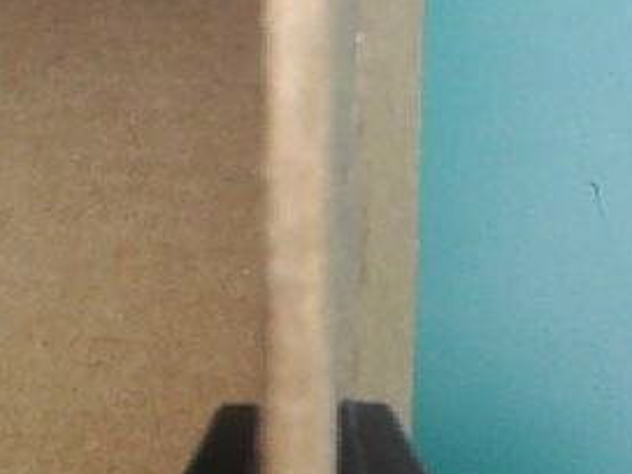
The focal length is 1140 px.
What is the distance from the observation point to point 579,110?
411 mm

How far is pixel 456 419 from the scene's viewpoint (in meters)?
0.39

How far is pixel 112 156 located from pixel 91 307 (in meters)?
0.02

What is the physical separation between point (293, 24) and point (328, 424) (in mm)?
29

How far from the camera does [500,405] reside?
385mm

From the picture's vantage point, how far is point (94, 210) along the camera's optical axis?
0.18 metres

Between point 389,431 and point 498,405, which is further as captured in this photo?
point 498,405

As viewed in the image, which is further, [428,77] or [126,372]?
[428,77]

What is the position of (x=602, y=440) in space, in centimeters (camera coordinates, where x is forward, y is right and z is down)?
(37.2, 9.1, 6.4)

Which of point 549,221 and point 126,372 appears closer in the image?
point 126,372

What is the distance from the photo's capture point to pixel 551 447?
37.6 centimetres

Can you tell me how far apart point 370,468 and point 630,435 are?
0.939 ft

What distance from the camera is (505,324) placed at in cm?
39.4

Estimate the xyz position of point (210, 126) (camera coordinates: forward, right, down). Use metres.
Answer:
(0.177, -0.016, -0.017)

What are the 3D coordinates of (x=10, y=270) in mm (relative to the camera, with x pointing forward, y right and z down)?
(183, -49, 5)

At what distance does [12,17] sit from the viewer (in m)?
0.18

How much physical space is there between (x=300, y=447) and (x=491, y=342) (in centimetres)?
31.6

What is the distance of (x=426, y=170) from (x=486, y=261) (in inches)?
1.65

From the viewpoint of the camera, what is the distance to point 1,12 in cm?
17.8

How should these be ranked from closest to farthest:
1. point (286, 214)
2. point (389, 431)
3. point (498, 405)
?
point (286, 214) < point (389, 431) < point (498, 405)

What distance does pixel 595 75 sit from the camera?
41.3 centimetres

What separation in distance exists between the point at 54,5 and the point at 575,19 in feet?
0.93

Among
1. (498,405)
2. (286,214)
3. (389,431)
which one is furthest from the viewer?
(498,405)
